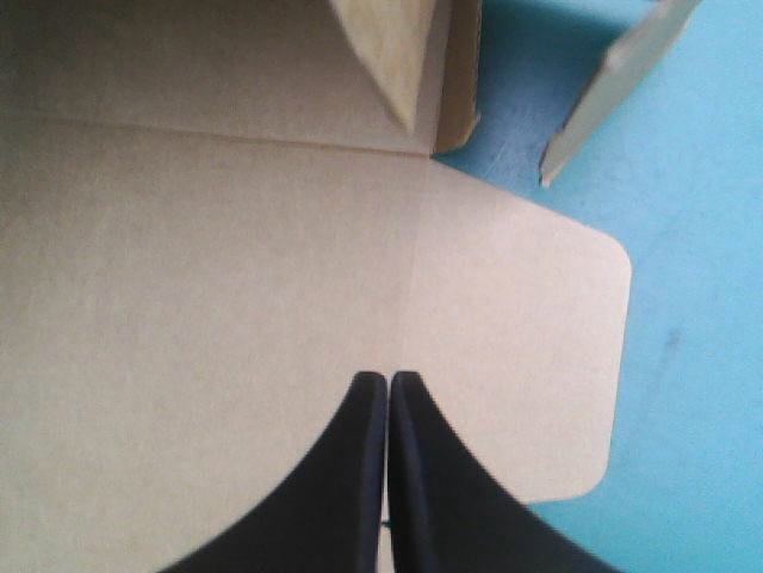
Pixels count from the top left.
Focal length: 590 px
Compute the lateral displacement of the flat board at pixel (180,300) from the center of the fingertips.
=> 10.6cm left
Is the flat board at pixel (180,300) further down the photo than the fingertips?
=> no
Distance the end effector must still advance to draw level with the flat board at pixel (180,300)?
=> 17.6cm
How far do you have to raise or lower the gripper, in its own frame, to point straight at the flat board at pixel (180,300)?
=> 5.5cm down
